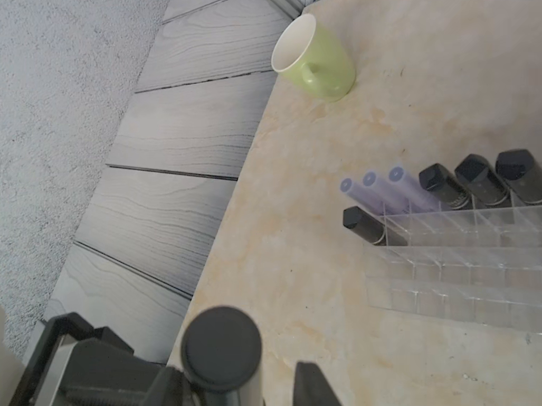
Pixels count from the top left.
Could you tell me the side and height adjustment to line the gripper up with the green mug seen at <315, 60> in centimeters? Round it. Say it as you would aloud.
Answer: Right: ten centimetres and up: zero centimetres.
How far in front of the tool tip does the green mug seen at <315, 60> sit along the tool axis, ignoring sideways offset in centimeters? Round it. Say it as you would aloud.
Answer: Forty centimetres.
